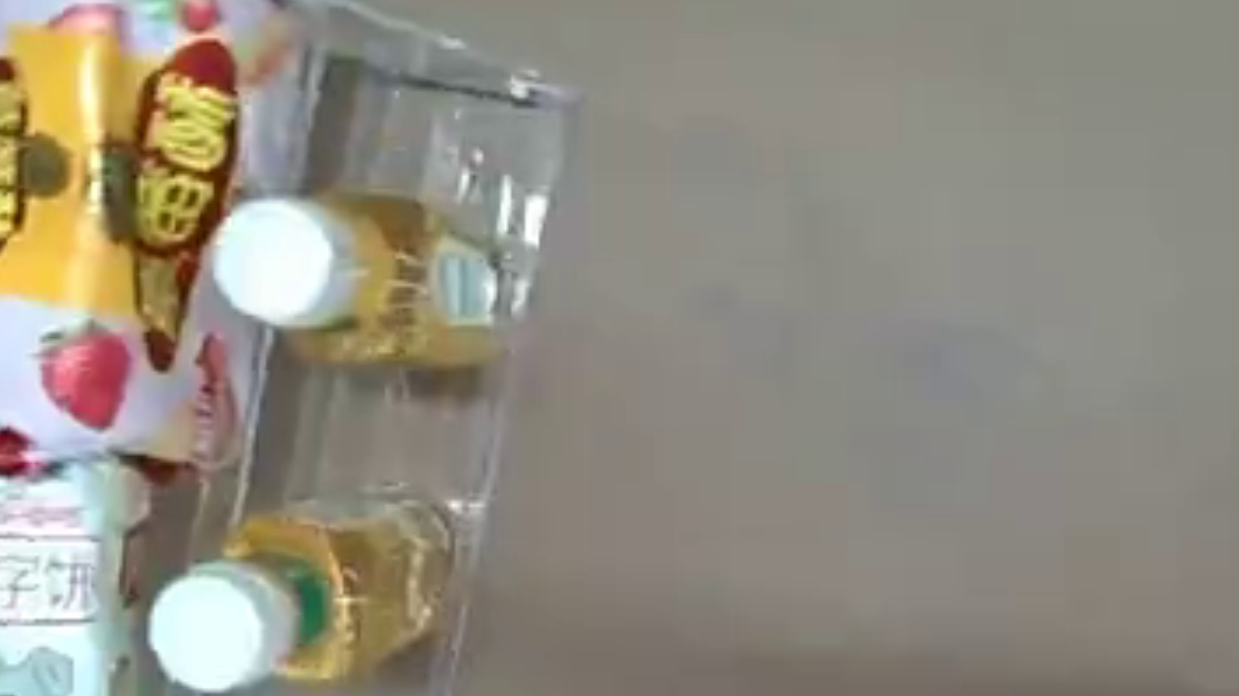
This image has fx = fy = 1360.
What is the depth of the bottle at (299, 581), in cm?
50.6
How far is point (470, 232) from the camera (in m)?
0.571
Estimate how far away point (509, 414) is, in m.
0.578
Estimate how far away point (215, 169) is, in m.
0.451
